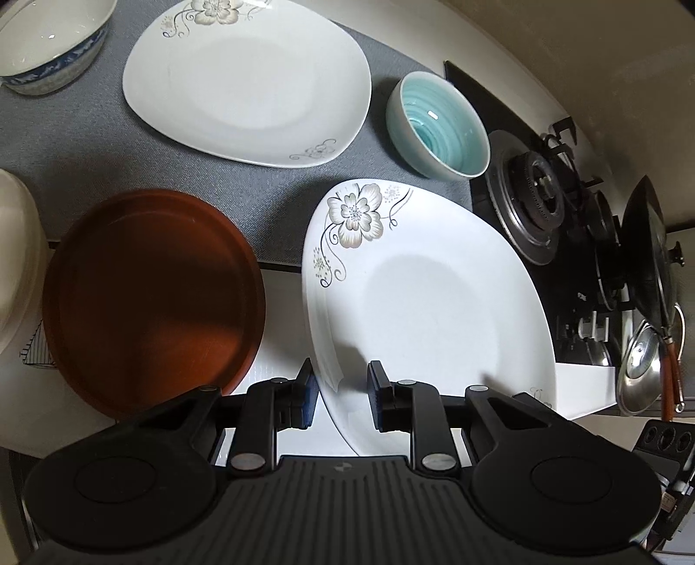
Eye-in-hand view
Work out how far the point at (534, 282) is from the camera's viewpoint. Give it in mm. Maybe 404 millimetres.
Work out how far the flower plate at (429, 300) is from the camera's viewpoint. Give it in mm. Maybe 214 millimetres.
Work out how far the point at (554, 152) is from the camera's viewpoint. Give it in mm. Maybe 502 millimetres.
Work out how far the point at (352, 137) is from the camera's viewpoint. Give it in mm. Maybe 246 millimetres.
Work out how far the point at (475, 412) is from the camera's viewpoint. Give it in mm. Maybe 82 millimetres.
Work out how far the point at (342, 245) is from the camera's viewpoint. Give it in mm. Maybe 184 millimetres.
